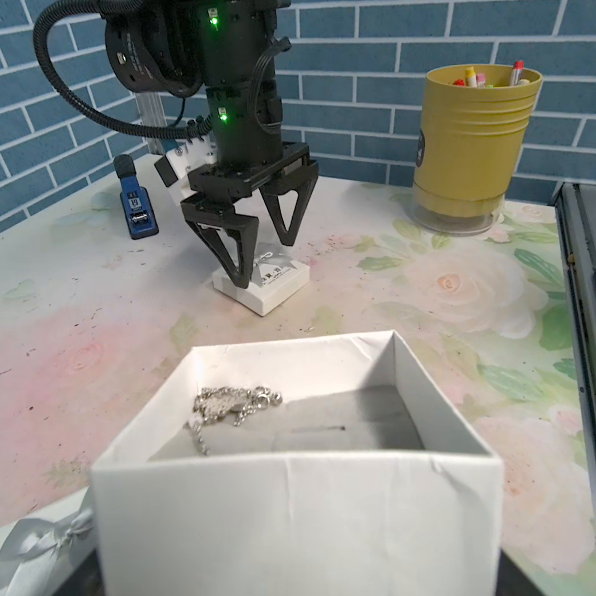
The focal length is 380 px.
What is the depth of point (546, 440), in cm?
27.1
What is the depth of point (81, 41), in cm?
62.2
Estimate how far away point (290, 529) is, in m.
0.061
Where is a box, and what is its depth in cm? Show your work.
Pixel: (291, 516)
Edges: (90, 470), (503, 470)
Size in pixels = 503 - 90 = 413 px
Real size ≈ 6.6 cm
Depth = focal length * real size / size in pixels = 380 * 6.6 / 413 = 6.1 cm
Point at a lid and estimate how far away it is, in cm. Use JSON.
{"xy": [276, 289], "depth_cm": 38.1}
